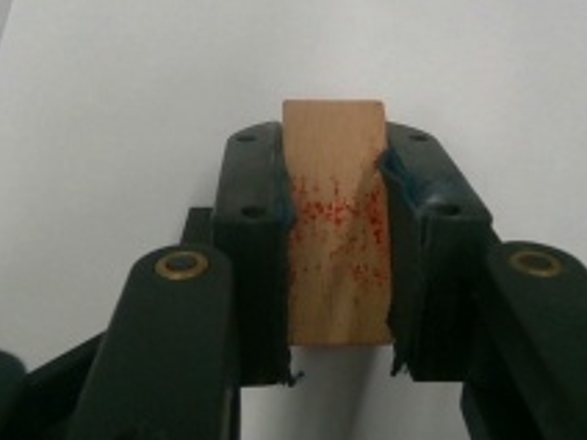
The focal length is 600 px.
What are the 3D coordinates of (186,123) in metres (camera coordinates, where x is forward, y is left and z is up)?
(0.109, 0.019, 0.018)

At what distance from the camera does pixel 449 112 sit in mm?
110

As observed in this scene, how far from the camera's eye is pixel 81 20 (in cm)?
11.2

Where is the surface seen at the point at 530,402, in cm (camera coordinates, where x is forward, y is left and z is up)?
(6.5, -2.6, -2.0)

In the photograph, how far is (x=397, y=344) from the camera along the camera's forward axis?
91mm

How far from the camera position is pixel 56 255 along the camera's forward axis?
0.344 ft

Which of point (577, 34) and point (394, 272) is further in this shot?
point (577, 34)

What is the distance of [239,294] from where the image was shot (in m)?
0.083

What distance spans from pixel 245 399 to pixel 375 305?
2.8 centimetres

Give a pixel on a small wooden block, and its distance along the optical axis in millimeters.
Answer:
(336, 222), 95 millimeters

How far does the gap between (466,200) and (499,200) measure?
1.13 inches

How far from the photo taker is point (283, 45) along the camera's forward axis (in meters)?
0.112

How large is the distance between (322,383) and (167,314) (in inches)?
1.67

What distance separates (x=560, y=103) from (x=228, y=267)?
2.87 inches

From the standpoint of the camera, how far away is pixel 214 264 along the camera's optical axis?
0.254 ft

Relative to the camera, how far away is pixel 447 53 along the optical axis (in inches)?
4.42
